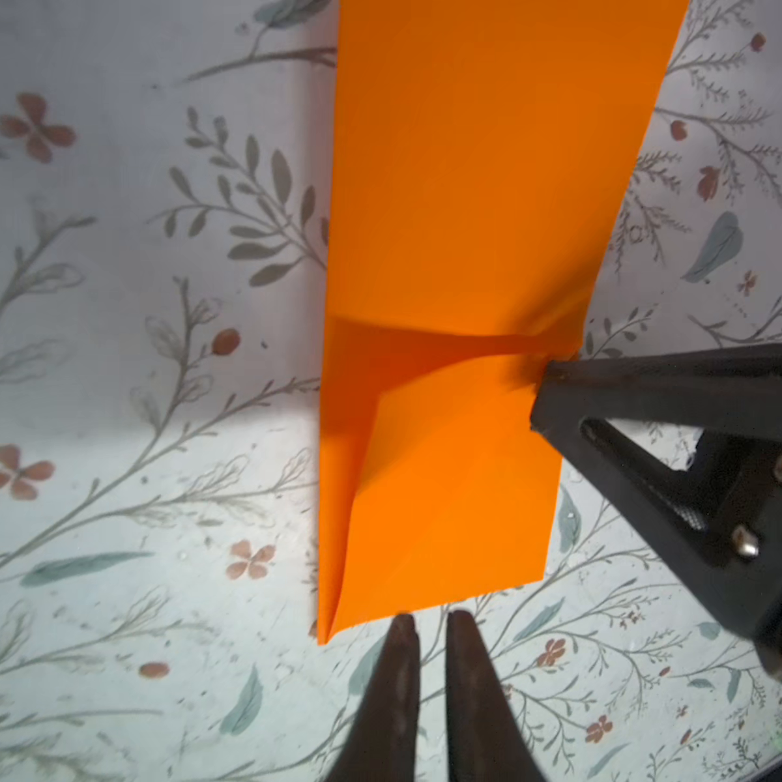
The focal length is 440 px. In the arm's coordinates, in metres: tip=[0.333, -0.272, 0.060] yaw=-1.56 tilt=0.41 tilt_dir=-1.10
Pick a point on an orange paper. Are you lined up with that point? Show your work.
Orange paper: pixel (458, 202)
Going straight down, the gripper lands at: (368, 501)
Gap right in the picture ≈ 0.030 m
Gap up in the picture ≈ 0.089 m
Picture right, in the arm's axes = (cos(yaw), sin(yaw)) = (cos(-1.56), sin(-1.56)) = (0.011, -1.000)
Picture up, in the arm's axes = (-sin(yaw), cos(yaw)) = (1.000, 0.011)
Move = gap right × picture right + gap up × picture up = 0.030 × (0.011, -1.000) + 0.089 × (1.000, 0.011) = (0.089, -0.029) m
New position = tip + move = (0.333, -0.272) + (0.089, -0.029) = (0.422, -0.301) m
Distance to move = √(0.089² + (-0.029)²) = 0.094 m
Lined up (within 0.02 m)? 0.094 ≥ 0.02, so no
